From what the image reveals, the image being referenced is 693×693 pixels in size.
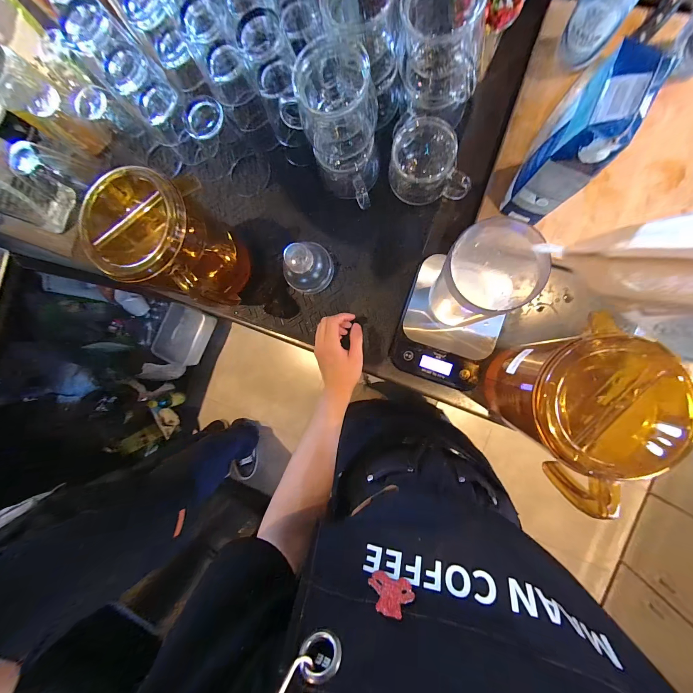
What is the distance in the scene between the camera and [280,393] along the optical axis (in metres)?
1.529

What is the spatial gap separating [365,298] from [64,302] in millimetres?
1361

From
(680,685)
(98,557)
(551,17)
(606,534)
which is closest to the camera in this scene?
(551,17)

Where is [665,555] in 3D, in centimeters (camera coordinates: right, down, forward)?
(112.0, 73.3, 104.9)

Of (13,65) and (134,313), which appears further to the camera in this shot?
(134,313)

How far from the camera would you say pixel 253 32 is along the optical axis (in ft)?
1.269

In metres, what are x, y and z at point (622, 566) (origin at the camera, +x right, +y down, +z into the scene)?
(1.083, 0.865, 1.172)

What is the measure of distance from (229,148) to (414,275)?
0.423 meters

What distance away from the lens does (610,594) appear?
116.4cm

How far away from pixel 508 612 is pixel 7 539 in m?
0.802

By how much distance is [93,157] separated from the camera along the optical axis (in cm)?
57.4

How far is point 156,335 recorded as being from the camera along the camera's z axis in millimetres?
1287

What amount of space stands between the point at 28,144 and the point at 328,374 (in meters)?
0.593

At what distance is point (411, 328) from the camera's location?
492 millimetres

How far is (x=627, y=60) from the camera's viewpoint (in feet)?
0.922

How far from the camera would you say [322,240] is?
548 mm

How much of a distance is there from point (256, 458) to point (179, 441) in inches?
13.59

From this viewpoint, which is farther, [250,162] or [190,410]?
[190,410]

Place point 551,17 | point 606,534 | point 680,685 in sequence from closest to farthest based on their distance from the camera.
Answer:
point 551,17, point 680,685, point 606,534

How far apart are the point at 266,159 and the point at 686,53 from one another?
0.637 metres

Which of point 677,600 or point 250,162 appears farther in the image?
point 677,600

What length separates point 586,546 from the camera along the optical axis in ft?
3.993

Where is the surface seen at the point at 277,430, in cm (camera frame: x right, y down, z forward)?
(-35.5, 43.0, 153.3)
